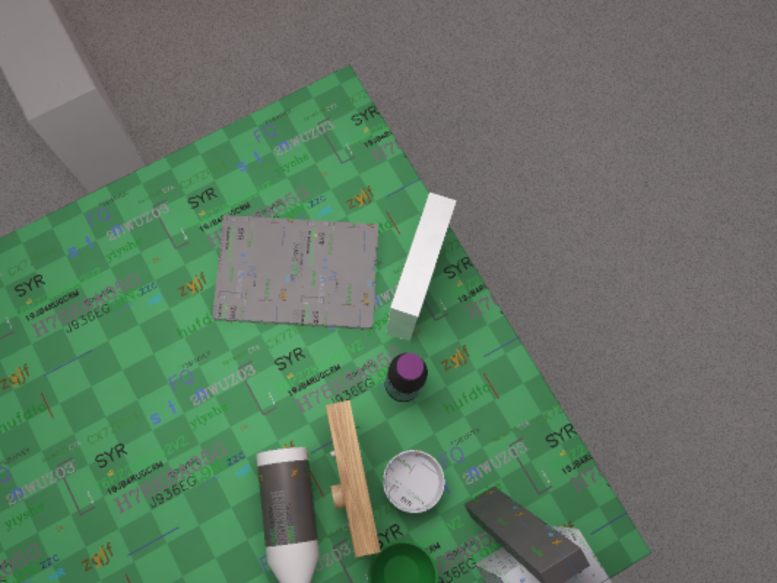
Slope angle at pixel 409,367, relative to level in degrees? 0 deg
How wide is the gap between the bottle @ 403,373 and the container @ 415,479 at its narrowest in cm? 6 cm
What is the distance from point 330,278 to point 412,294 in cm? 17 cm
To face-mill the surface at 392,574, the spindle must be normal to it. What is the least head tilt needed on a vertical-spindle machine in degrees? 2 deg
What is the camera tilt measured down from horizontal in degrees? 74 deg
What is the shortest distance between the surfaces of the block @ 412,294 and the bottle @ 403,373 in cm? 3 cm
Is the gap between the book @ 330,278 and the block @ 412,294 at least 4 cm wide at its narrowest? no
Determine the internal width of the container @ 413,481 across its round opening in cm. 7 cm
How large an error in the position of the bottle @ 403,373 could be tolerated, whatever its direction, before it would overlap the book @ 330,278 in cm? 6 cm
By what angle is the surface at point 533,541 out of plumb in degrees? 16 deg
